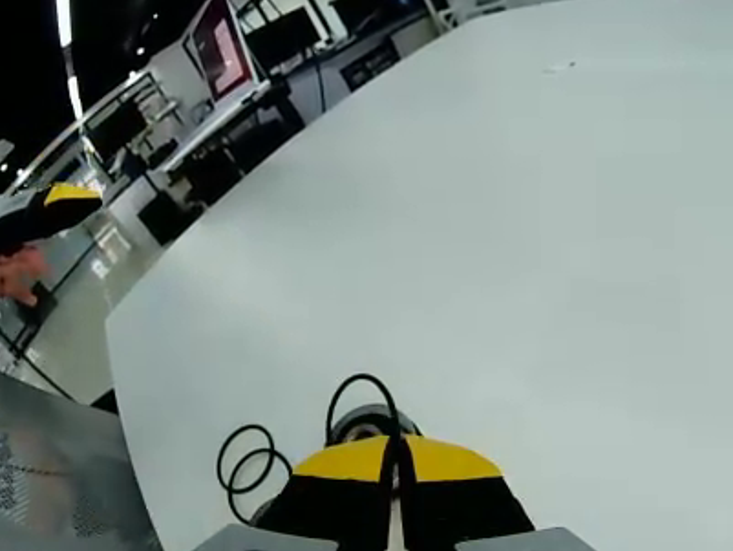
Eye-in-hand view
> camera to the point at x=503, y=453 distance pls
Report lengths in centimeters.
around 13.4 cm
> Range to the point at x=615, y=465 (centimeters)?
around 10.5 cm
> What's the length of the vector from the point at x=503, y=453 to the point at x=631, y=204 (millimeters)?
around 158 mm
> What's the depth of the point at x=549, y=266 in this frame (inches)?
around 7.4 in
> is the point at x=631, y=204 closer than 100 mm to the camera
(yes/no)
no
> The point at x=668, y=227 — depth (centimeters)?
around 15.9 cm
